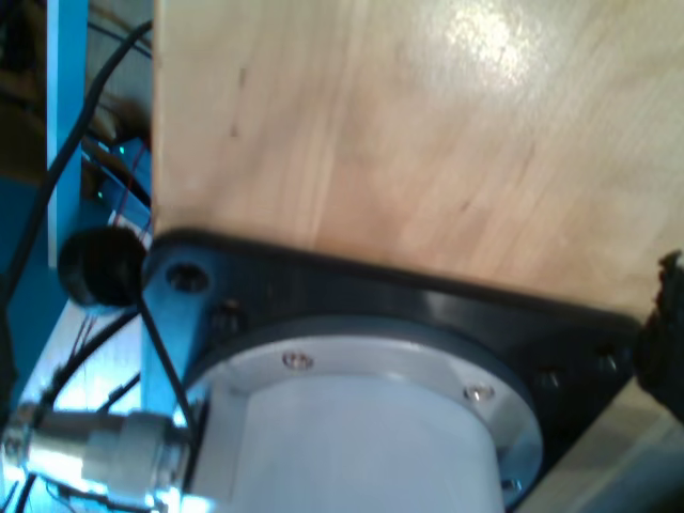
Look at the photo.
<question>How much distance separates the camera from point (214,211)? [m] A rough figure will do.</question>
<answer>Close to 0.17 m.</answer>
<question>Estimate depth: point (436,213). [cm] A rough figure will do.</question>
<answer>About 17 cm from the camera.</answer>
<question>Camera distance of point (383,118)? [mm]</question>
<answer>The depth is 149 mm.</answer>
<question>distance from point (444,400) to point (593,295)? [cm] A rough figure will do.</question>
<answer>Estimated: 5 cm.</answer>
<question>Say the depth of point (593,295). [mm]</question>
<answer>About 184 mm from the camera.</answer>
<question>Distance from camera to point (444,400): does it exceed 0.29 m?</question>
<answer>no</answer>
